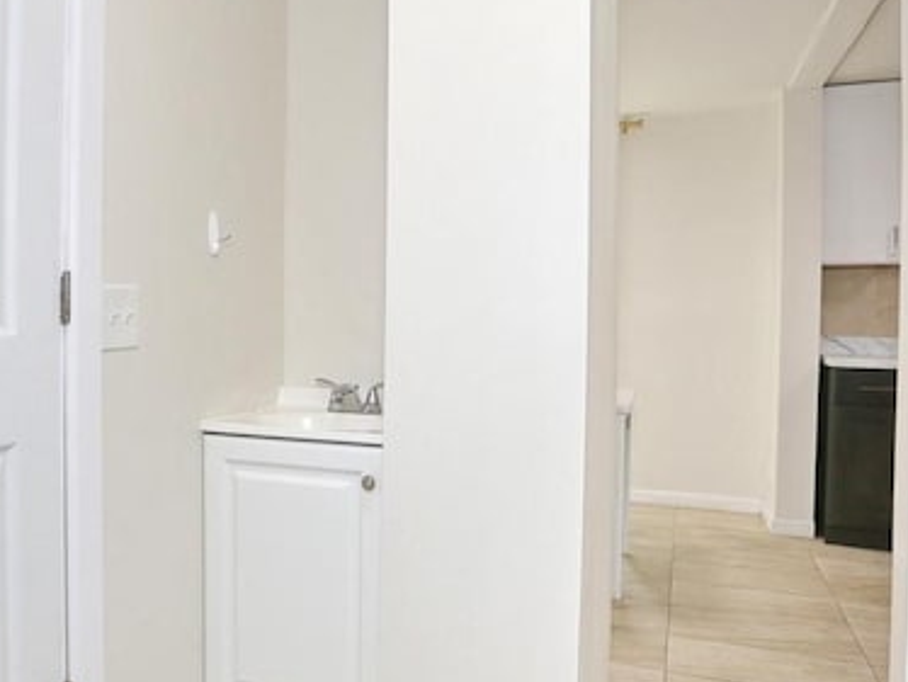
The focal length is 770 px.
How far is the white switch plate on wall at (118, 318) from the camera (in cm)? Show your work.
Edges: (120, 284), (120, 350)
Real span ≈ 14.8 cm
Span in pixels = 350 − 284 = 66 px
Distance from the camera = focal length × real span ÷ span in pixels = 770 × 14.8 ÷ 66 = 172.7 cm
